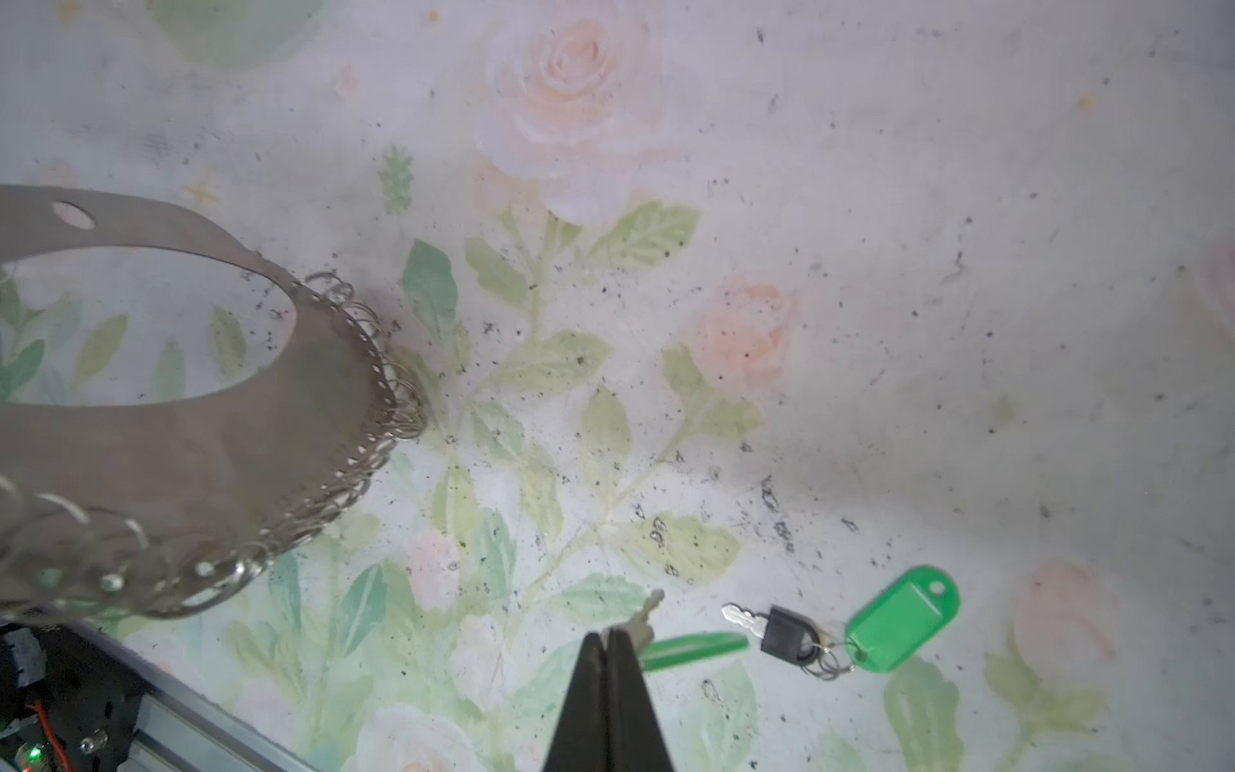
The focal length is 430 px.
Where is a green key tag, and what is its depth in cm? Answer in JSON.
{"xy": [915, 606], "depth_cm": 17.6}
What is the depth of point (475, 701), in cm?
22.1
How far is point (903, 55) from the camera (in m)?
0.183
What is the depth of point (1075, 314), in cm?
16.8
